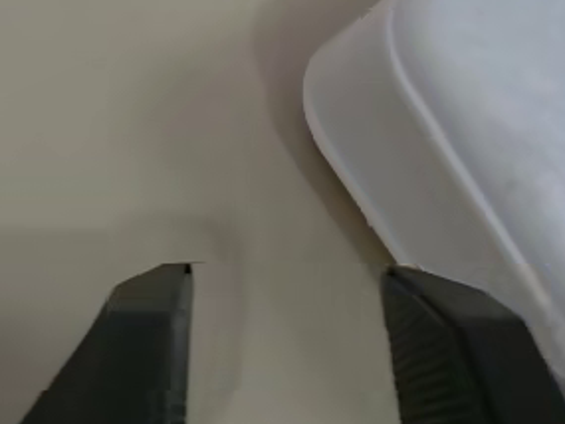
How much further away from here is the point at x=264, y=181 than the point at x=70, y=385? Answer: It's 0.071 meters deeper.
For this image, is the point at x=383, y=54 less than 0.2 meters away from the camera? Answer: Yep.
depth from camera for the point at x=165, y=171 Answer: Close to 0.130 meters.
